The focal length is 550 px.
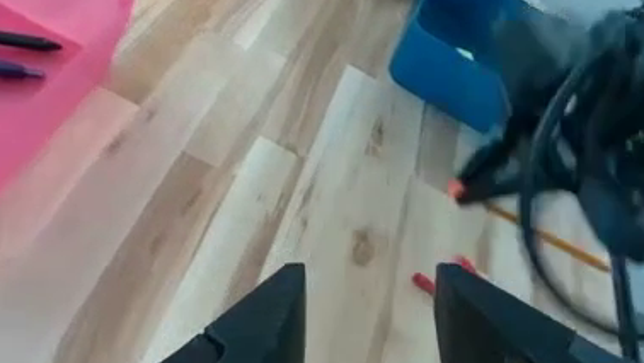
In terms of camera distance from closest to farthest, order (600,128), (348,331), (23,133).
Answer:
(600,128)
(23,133)
(348,331)

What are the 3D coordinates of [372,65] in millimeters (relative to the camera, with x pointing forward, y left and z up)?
(569, -51, 118)

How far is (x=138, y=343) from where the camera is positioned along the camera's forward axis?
1.036 feet

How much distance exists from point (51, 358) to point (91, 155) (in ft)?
0.457

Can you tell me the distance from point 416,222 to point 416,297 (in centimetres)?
7.2

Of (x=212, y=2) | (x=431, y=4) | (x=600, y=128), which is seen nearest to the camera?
(x=600, y=128)

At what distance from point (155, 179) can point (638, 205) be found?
305 millimetres

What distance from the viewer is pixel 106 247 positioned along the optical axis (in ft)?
1.120

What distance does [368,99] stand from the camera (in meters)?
0.534

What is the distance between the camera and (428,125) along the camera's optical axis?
0.549 meters

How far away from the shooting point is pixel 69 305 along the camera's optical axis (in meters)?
0.313

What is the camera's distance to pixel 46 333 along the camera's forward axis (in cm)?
29.9

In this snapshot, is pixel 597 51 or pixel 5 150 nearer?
pixel 597 51

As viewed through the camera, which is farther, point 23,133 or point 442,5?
point 442,5

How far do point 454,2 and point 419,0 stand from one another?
128 mm

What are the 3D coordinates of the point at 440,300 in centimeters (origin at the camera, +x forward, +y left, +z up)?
(10.0, -2.2, -2.2)

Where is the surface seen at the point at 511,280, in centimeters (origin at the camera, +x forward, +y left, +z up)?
(46.9, -16.3, -8.5)

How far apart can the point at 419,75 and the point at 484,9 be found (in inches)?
6.96

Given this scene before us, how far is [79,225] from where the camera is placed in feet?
1.123

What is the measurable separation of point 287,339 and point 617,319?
51.0 cm

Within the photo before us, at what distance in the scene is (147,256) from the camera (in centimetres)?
34.9

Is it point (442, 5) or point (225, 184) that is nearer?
point (225, 184)

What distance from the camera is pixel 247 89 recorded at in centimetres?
47.5
